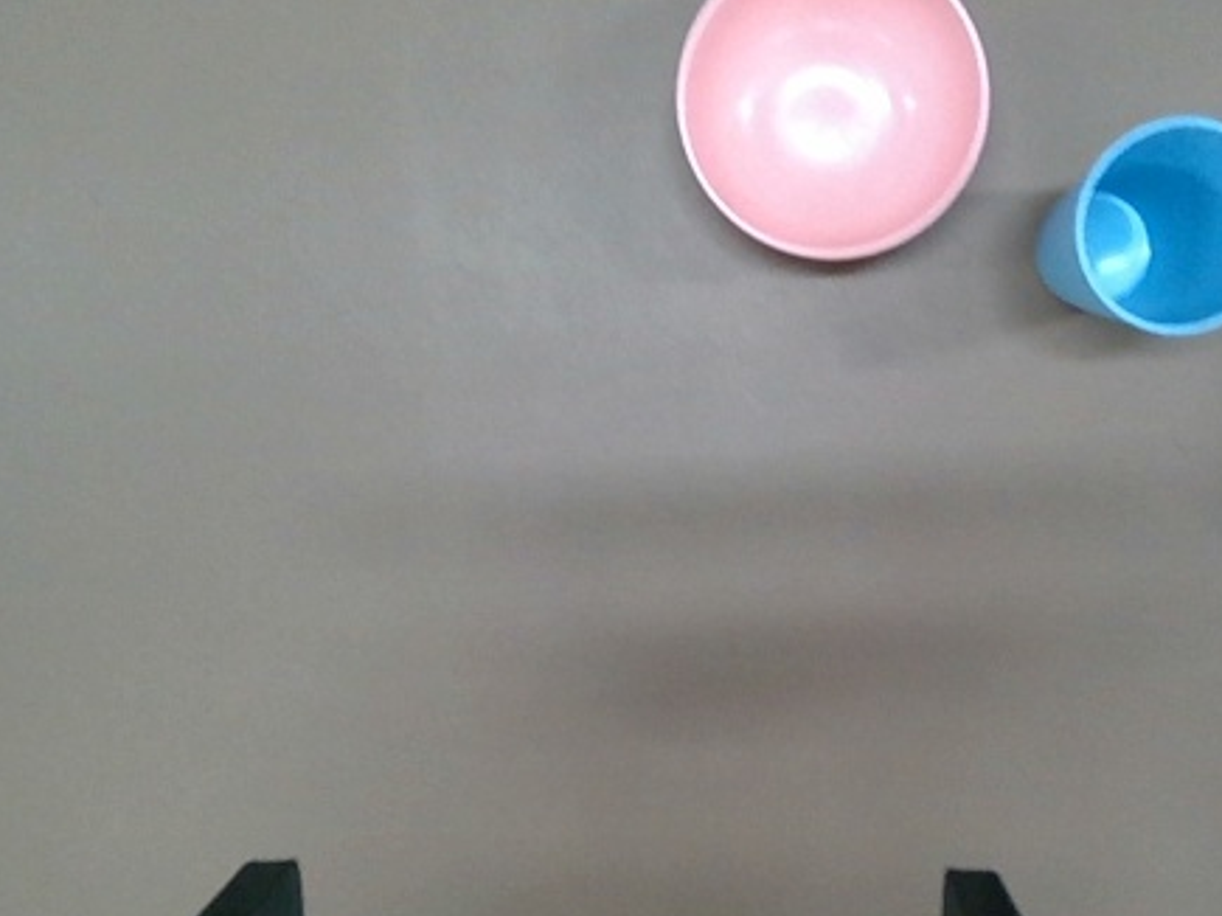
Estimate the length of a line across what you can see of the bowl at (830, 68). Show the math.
Real size: about 13.4 cm
Edge pixels: (678, 96), (987, 96)
Size in the image = 987 - 678 = 309 px
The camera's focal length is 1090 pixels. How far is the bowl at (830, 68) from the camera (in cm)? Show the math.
Distance = focal length * real size / size in the image = 1090 * 13.4 / 309 = 47.3 cm
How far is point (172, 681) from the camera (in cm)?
56.8
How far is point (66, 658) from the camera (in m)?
0.567
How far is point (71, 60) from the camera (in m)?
0.526
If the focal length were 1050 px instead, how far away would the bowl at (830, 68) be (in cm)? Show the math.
Distance = focal length * real size / size in the image = 1050 * 13.4 / 309 = 45.5 cm
